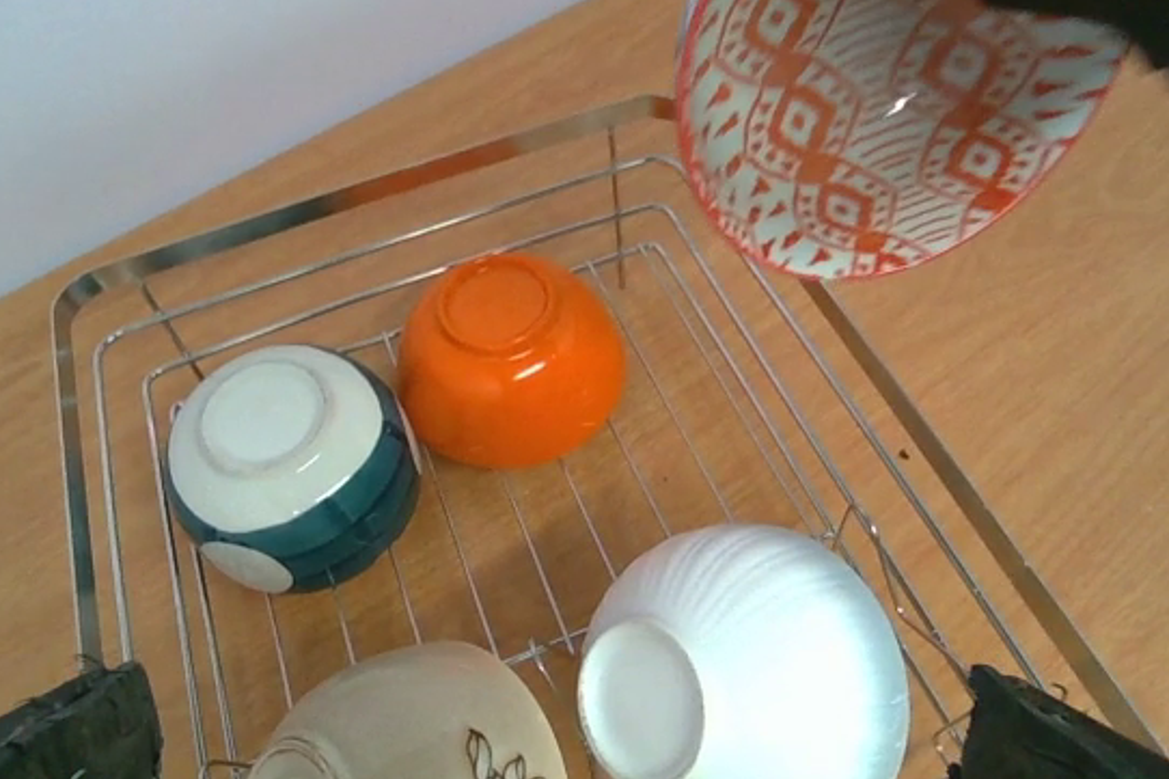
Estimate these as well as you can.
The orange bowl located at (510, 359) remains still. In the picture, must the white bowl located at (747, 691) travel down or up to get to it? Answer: up
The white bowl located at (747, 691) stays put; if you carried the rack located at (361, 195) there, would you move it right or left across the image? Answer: right
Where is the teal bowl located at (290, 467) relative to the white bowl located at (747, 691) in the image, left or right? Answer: left
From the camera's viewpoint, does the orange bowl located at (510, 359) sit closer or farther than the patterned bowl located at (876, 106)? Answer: farther
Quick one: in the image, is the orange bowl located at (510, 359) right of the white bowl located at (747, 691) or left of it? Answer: left
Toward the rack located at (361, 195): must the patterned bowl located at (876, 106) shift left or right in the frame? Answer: left
